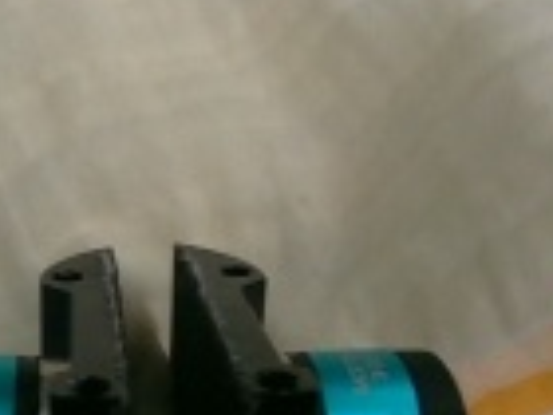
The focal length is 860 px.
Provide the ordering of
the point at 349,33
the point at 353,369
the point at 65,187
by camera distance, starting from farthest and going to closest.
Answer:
the point at 349,33
the point at 65,187
the point at 353,369

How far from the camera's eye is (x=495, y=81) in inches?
4.54

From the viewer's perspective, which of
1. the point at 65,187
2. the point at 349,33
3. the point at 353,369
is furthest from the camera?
the point at 349,33

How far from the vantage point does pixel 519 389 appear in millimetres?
107

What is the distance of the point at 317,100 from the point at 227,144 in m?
0.01

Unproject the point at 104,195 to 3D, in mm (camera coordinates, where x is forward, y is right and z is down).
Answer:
(110, -22, -2)

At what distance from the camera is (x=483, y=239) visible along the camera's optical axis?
0.11 m

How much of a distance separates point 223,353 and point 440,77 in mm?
55

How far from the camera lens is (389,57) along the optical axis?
0.12 m

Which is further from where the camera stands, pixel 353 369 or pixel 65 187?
pixel 65 187

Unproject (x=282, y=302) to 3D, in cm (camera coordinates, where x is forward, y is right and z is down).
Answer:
(10.7, 0.0, 1.1)

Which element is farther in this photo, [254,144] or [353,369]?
[254,144]

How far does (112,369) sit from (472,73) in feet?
0.21

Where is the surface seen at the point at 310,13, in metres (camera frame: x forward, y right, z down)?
(0.134, 0.004, -0.028)

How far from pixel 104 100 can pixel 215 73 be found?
0.02m

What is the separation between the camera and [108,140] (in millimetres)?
115

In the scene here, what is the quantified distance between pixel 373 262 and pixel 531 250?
1.7 centimetres

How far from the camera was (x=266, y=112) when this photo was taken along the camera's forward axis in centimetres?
12.5

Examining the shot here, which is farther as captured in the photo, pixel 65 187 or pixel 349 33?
pixel 349 33

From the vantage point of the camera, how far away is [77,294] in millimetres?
85

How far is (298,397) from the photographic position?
7.5 cm

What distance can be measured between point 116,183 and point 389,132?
3.5cm

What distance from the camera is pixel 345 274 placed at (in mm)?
109
